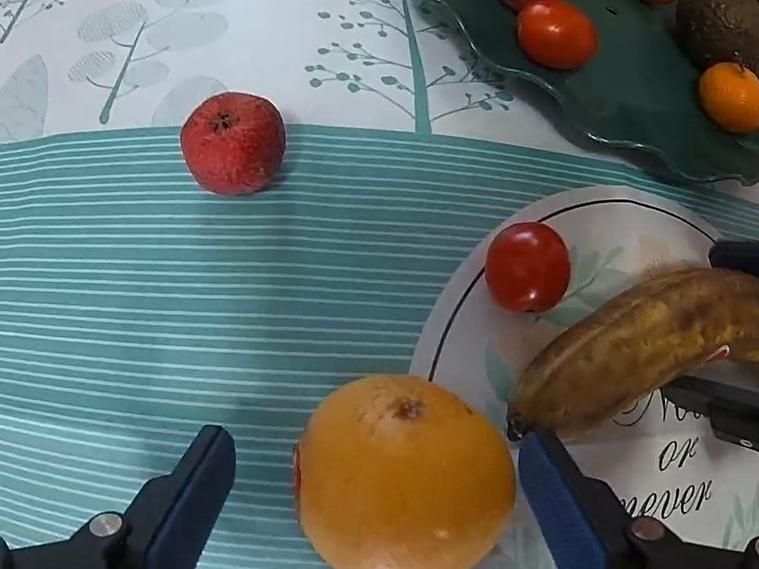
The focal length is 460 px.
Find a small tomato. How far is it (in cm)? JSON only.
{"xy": [526, 265], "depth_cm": 12.8}
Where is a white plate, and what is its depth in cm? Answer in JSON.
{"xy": [574, 540], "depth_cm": 7.4}
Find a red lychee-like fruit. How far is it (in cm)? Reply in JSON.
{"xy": [233, 143], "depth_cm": 12.3}
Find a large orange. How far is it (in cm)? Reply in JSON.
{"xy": [406, 480], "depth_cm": 8.5}
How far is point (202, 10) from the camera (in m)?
0.170
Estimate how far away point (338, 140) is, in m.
0.157
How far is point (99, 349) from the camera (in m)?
0.131
